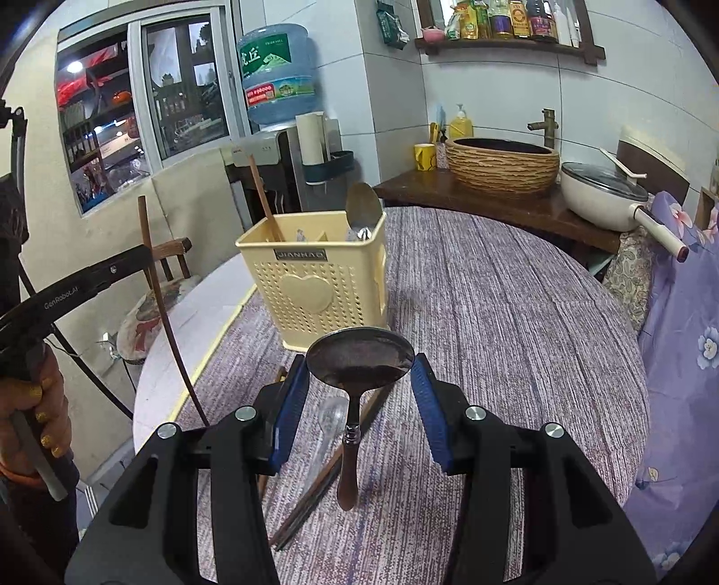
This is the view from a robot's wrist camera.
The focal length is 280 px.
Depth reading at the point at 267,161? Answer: Maybe 31.3 inches.
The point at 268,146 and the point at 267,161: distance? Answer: Close to 2.2 inches.
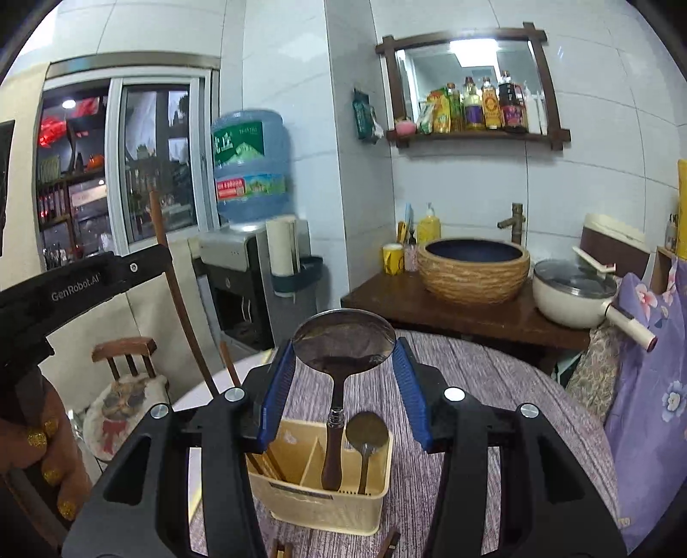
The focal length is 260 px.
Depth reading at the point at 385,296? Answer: Maybe 33.1 inches.
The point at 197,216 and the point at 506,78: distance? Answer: Close to 51.1 inches.
